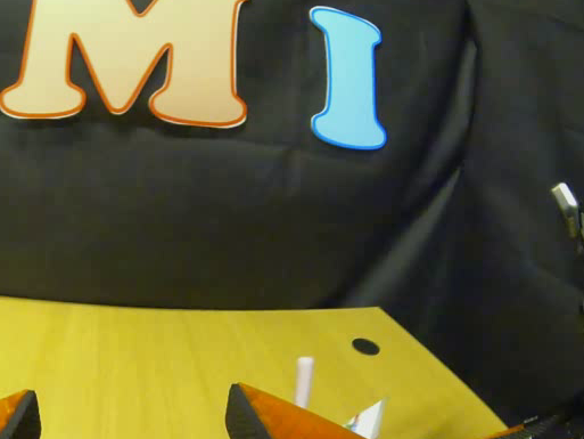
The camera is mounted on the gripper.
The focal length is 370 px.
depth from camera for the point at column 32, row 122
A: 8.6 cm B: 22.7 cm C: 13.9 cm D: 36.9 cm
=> D
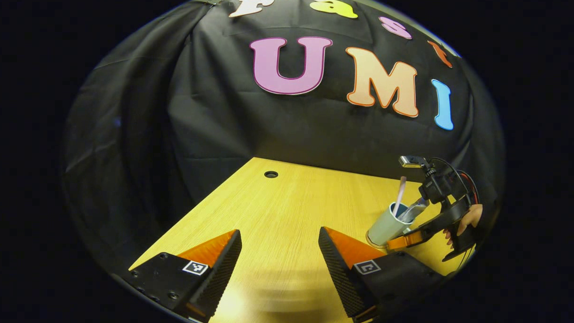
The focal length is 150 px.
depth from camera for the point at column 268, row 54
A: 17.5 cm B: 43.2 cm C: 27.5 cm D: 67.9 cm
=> B
